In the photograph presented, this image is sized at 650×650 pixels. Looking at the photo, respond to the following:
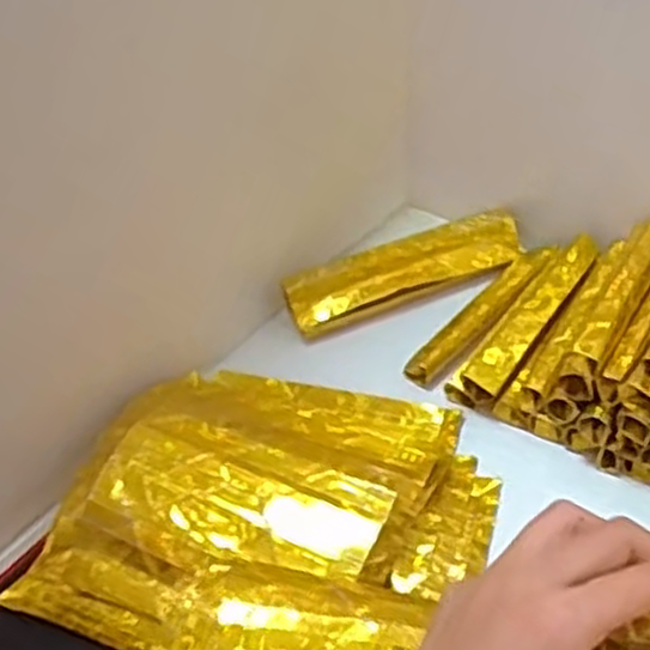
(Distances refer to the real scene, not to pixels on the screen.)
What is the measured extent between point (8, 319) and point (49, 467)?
99mm

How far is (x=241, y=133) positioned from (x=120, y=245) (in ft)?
0.316

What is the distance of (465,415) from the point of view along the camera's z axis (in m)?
0.499

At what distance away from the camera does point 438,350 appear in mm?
522

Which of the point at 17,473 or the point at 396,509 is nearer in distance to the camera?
the point at 396,509

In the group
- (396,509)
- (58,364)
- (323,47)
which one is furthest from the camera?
(323,47)

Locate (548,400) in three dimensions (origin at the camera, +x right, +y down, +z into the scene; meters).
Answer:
(0.117, 0.039, 0.469)

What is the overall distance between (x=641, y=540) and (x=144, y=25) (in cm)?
31.5

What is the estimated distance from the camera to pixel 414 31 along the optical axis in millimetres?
569

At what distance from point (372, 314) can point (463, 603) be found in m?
0.242

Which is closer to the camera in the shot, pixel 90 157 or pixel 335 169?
pixel 90 157

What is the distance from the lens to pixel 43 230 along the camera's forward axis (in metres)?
0.437

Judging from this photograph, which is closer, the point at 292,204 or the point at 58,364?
the point at 58,364

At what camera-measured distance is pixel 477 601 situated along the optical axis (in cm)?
34.2

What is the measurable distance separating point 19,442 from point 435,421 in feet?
0.698

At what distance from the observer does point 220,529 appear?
0.434 metres

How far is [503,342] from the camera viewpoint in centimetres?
49.5

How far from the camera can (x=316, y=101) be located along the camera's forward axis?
55.2 cm

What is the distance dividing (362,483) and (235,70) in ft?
0.753

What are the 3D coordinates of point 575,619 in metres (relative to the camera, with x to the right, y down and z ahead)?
(0.086, 0.102, 0.308)

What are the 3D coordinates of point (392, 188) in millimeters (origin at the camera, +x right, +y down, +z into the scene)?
(46, -92, 618)

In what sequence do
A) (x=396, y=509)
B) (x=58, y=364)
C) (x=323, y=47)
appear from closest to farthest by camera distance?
(x=396, y=509)
(x=58, y=364)
(x=323, y=47)

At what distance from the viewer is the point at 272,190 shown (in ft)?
1.833
